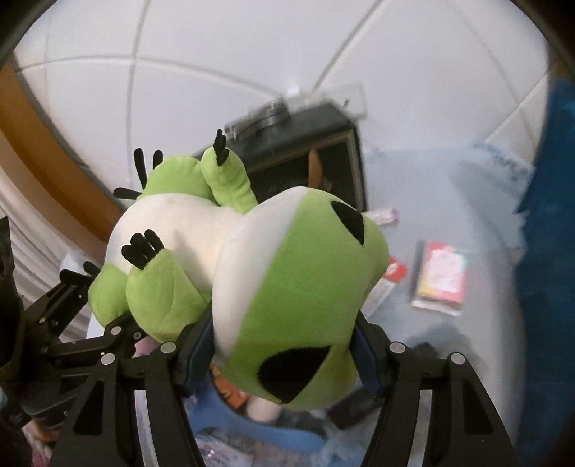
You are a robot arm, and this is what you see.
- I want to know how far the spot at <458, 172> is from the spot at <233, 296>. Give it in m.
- Roughly 0.523 m.
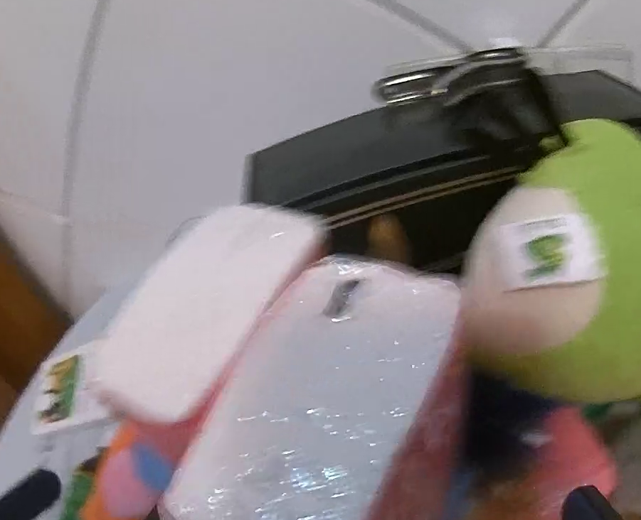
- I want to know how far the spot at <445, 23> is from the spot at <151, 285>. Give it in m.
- Roughly 0.370 m.
